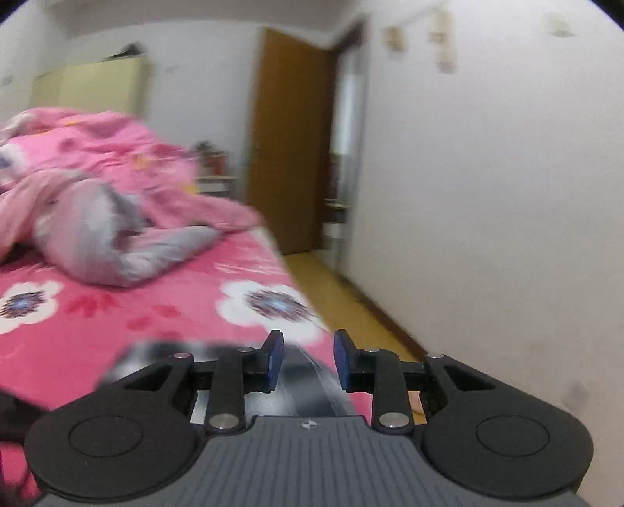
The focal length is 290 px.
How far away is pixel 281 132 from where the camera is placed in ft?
7.183

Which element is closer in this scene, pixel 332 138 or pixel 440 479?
pixel 440 479

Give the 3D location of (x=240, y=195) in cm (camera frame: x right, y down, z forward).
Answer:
(-57.4, -58.4, 226.3)

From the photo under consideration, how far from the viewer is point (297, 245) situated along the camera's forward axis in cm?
266.6

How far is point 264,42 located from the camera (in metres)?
1.770

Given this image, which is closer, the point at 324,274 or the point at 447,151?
the point at 447,151

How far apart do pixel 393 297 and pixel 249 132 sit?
1622mm

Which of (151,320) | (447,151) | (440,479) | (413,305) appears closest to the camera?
(440,479)

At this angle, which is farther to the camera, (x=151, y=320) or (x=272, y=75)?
(x=272, y=75)

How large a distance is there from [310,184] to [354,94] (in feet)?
3.204

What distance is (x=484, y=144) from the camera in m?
0.830

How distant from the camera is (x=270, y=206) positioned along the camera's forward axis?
2.346 m

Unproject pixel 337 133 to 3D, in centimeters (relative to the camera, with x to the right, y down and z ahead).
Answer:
(24.3, -126.7, 253.4)

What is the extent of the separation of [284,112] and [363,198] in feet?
3.565

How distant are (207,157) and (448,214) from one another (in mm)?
1899

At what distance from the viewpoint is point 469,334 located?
0.943m

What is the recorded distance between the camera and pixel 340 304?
5.770 ft

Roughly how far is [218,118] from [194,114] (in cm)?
21.6

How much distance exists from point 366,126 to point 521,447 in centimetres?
185.2

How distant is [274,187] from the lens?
2312 millimetres

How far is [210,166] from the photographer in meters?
2.182

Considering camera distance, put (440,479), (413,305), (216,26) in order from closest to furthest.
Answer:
(440,479)
(413,305)
(216,26)

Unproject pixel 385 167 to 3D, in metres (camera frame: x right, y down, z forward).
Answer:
(0.397, -0.536, 1.454)
